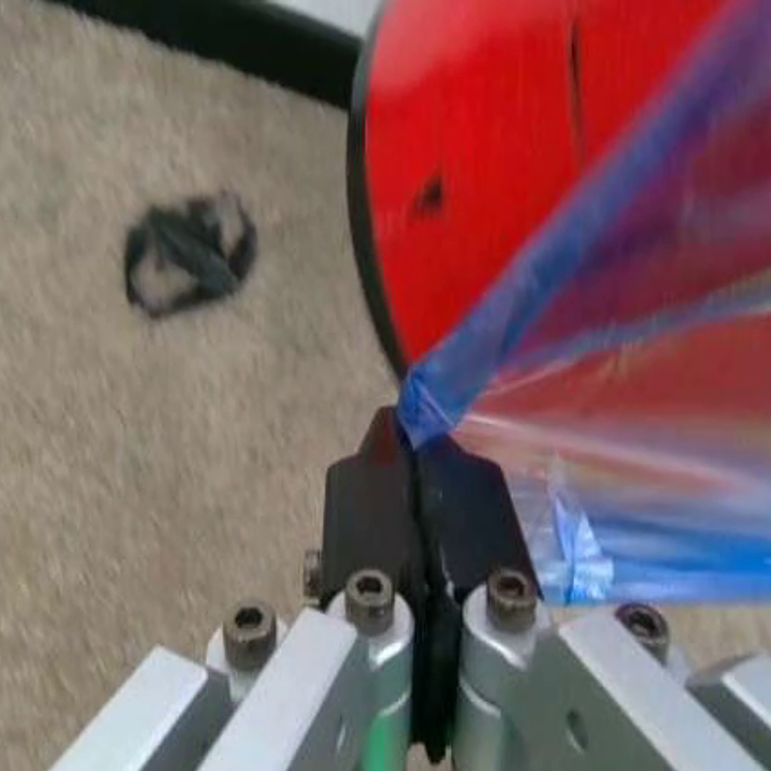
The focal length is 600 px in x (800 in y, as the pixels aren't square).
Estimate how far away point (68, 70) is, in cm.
40.7
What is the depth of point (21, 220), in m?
0.369
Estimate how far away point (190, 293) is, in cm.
39.9
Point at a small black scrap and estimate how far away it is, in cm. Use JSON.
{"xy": [190, 254], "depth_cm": 40.6}
